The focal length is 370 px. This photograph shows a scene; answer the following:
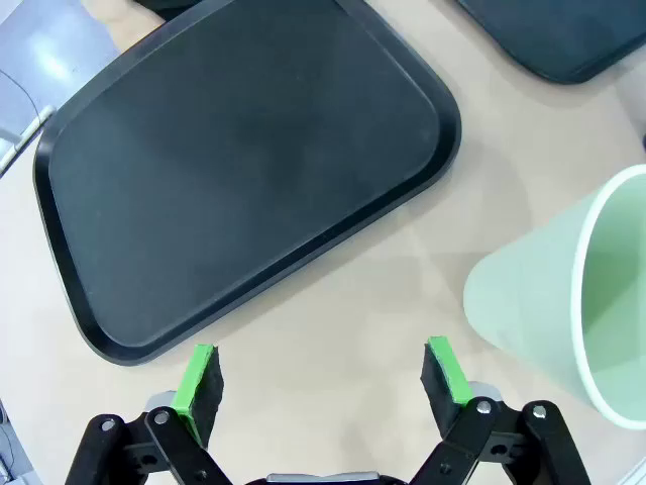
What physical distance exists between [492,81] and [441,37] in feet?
0.187

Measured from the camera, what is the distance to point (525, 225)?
23.7 cm

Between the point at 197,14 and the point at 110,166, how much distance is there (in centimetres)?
16.3

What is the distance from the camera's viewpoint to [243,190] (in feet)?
0.850

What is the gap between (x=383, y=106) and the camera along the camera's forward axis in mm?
256

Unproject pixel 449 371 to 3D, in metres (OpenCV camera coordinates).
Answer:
(0.041, 0.039, 0.109)

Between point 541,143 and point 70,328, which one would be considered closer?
point 541,143

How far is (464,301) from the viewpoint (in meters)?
0.234

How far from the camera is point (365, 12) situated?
263 mm

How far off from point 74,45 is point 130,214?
1903mm

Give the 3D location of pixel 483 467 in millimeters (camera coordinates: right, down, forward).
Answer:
(121, 162, 220)

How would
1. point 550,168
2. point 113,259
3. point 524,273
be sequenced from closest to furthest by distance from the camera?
point 524,273, point 550,168, point 113,259

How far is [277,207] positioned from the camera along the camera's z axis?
0.836 ft

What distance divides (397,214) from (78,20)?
220.6 cm

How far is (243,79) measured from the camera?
271 mm

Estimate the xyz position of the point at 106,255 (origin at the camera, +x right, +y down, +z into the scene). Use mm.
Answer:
(-178, 5, 267)

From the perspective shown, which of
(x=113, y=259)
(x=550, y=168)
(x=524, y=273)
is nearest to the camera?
(x=524, y=273)

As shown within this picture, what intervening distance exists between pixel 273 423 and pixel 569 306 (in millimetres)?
217

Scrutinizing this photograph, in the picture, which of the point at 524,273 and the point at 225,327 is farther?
the point at 225,327

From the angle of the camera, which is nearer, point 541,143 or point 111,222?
point 541,143

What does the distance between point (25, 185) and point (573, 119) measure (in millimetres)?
529

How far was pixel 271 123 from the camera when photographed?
10.36 inches

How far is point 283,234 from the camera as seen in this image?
0.827 ft
